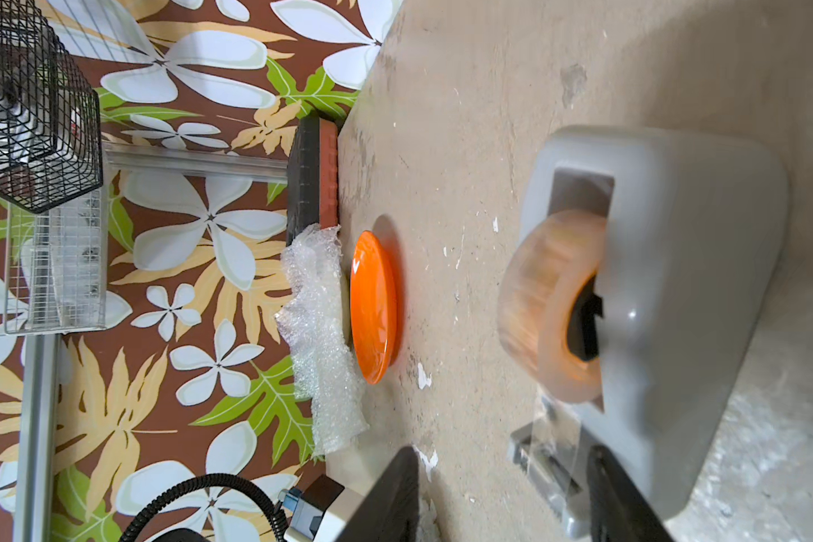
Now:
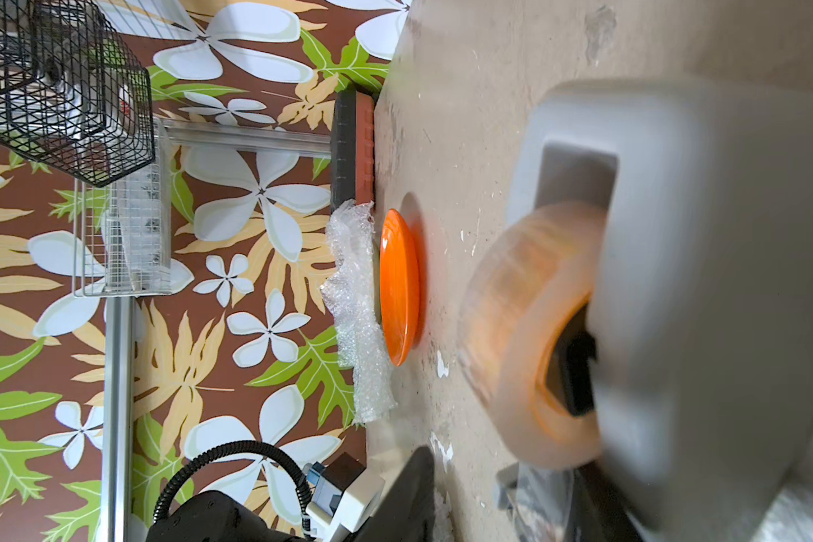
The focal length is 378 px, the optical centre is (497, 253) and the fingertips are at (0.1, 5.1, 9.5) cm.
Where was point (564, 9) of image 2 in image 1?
[542, 62]
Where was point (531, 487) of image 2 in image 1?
[545, 438]
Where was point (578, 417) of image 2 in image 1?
[588, 361]
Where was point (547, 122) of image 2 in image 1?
[556, 154]
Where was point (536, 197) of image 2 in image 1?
[549, 207]
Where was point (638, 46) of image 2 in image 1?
[604, 96]
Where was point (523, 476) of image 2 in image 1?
[538, 429]
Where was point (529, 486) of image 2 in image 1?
[543, 437]
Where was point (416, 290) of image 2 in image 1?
[393, 307]
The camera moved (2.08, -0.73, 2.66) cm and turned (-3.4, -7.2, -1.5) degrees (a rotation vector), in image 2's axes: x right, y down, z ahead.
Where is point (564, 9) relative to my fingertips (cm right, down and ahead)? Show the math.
Match in image 1: (542, 62)
Lens distortion: small
With the camera's turn undone = (542, 62) rotated by (3.4, 7.2, 1.5) degrees = (599, 30)
Parallax in x = 599 - 564 = 35 px
Pixels from centre = 599 - 497 = 102 px
Depth = (focal length × move right - pixels from centre × move ahead) / parallax = (378 × 2.08 - 102 × 2.66) / 35 = (786.24 - 271.32) / 35 = 514.92 / 35 = 14.7 cm
Right of the camera ≈ 2.6 cm
Down from the camera ≈ -8.9 cm
From the fingertips = (right, down, depth) - fingertips = (2.6, -8.9, 14.7) - (0.1, 5.1, 9.5) = (2.5, -14.0, 5.2) cm
Between the fingers? no
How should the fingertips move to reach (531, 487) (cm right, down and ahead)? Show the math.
Match in image 1: (545, 438)
Lens distortion: small
With the camera's turn undone = (545, 438) rotated by (3.4, 7.2, 1.5) degrees = (588, 417)
Parallax in y = 417 - 487 = -70 px
Pixels from centre = 417 - 253 = 164 px
Depth = (focal length × move down - pixels from centre × move ahead) / parallax = (378 × (-0.73) - 164 × 2.66) / (-70) = (-275.94 - 436.24) / (-70) = -712.18 / (-70) = 10.2 cm
Right of the camera ≈ 0.9 cm
Down from the camera ≈ 5.9 cm
From the fingertips = (right, down, depth) - fingertips = (0.9, 5.9, 10.2) - (0.1, 5.1, 9.5) = (0.8, 0.8, 0.7) cm
Between the fingers? maybe
